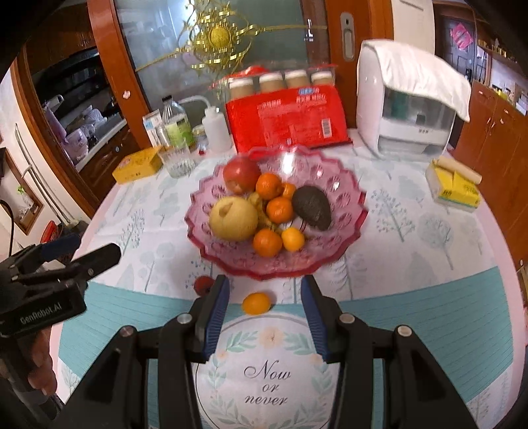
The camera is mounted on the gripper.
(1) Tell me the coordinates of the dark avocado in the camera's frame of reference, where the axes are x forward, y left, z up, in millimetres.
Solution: (289, -67, 35)
